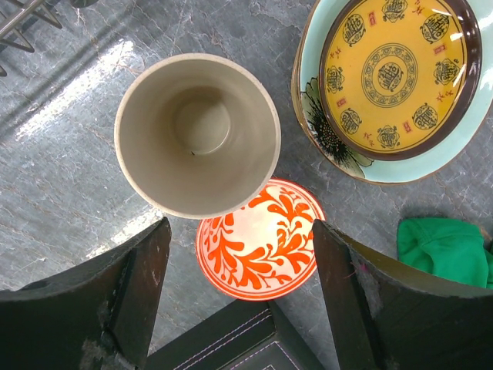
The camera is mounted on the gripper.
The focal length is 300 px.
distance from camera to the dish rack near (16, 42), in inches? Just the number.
9.5
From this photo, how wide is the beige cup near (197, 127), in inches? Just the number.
3.4
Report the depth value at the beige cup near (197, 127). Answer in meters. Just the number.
0.281
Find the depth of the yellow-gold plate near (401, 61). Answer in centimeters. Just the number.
26.7
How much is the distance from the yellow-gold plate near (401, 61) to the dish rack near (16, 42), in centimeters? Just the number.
32.7
